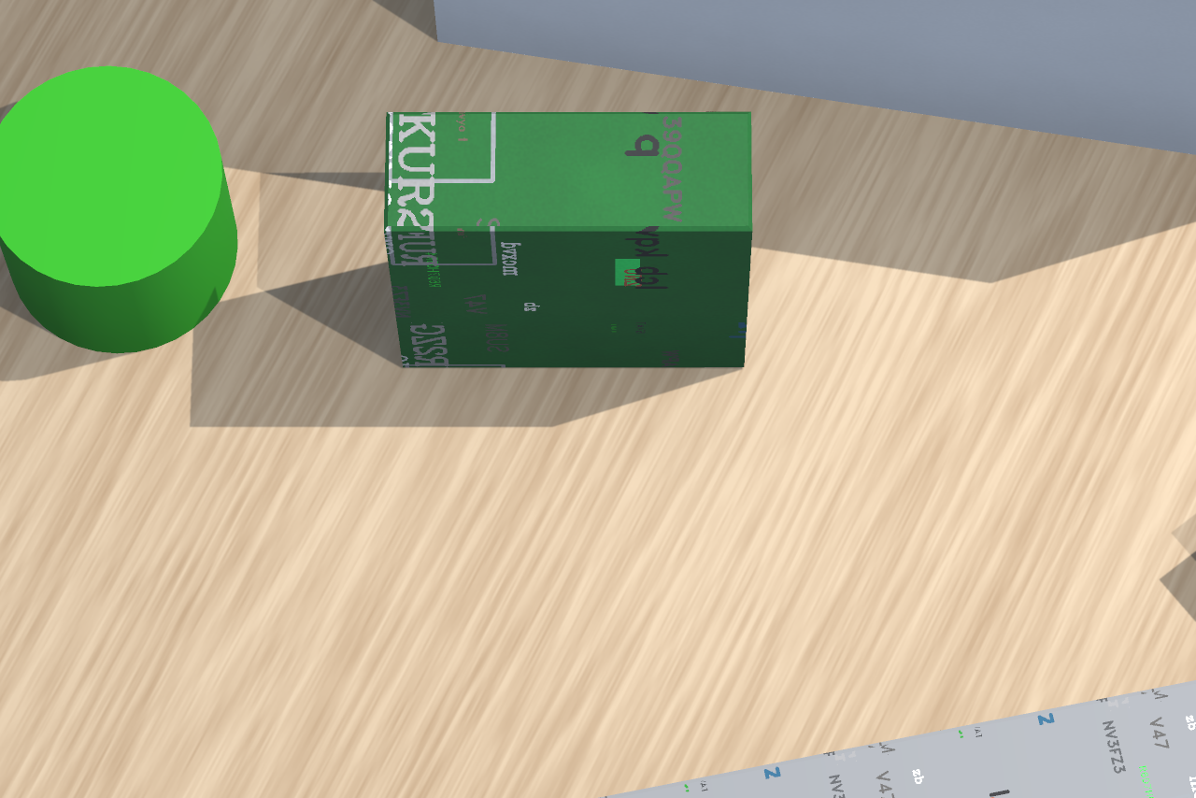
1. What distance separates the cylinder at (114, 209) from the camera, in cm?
I'd say 95.0 cm.
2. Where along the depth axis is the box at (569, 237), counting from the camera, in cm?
90.8 cm.
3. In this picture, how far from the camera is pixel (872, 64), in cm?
Roughly 97.8 cm.
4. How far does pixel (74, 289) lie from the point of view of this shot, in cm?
Pixel (74, 289) sits about 94.7 cm away.
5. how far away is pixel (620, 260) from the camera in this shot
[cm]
91.9 cm.
